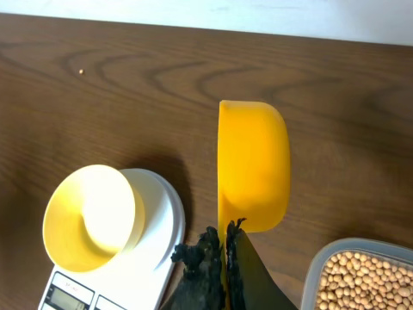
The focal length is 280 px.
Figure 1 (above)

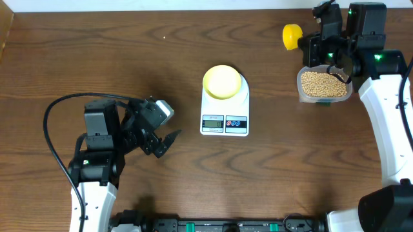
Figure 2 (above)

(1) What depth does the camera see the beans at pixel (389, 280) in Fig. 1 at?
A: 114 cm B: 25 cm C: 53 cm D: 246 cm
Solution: B: 25 cm
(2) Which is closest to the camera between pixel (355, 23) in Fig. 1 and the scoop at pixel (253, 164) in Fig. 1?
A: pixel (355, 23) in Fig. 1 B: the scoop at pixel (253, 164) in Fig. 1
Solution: B: the scoop at pixel (253, 164) in Fig. 1
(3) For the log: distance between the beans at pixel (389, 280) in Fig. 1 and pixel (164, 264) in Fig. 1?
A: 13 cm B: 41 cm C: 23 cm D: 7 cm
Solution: C: 23 cm
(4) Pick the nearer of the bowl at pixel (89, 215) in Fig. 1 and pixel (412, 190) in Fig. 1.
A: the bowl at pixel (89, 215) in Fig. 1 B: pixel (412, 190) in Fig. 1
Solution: B: pixel (412, 190) in Fig. 1
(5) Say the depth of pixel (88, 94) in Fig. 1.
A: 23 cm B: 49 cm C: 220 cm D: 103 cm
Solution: B: 49 cm
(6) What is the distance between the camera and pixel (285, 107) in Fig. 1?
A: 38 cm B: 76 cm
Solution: A: 38 cm
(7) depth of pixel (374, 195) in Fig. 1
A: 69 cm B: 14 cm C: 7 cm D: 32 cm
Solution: D: 32 cm
